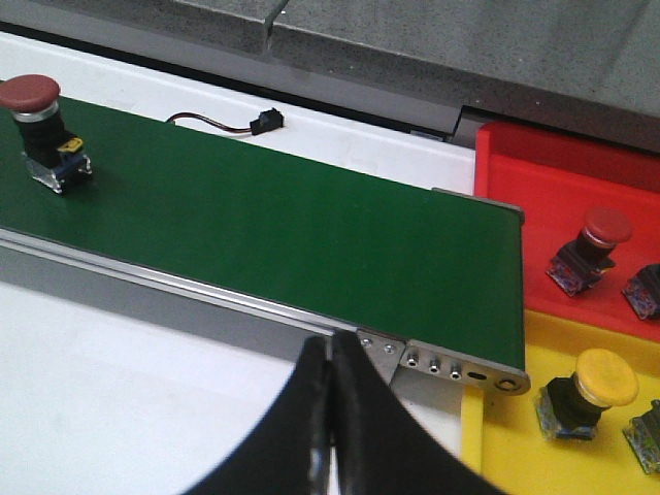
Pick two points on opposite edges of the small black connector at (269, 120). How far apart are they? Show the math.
Physical size: about 4.0 cm
Endpoints: (249, 127), (282, 116)
Size in pixels = sqrt((282 - 249)^2 + (127 - 116)^2) = 35 px
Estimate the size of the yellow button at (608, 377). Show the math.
Physical size: about 3.6 cm
Endpoints: (578, 377), (636, 377)
Size in pixels = 636 - 578 = 58 px
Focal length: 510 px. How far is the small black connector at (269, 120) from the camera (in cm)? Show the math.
Distance = focal length * physical size / size in pixels = 510 * 4.0 / 35 = 58.3 cm
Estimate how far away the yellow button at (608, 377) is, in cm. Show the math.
Distance = focal length * physical size / size in pixels = 510 * 3.6 / 58 = 31.7 cm
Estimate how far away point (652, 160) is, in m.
0.544
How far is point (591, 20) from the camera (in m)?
0.641
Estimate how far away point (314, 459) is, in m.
0.068
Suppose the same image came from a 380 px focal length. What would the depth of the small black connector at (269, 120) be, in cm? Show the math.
Distance = focal length * physical size / size in pixels = 380 * 4.0 / 35 = 43.4 cm
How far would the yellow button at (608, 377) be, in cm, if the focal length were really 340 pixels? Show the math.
Distance = focal length * physical size / size in pixels = 340 * 3.6 / 58 = 21.1 cm
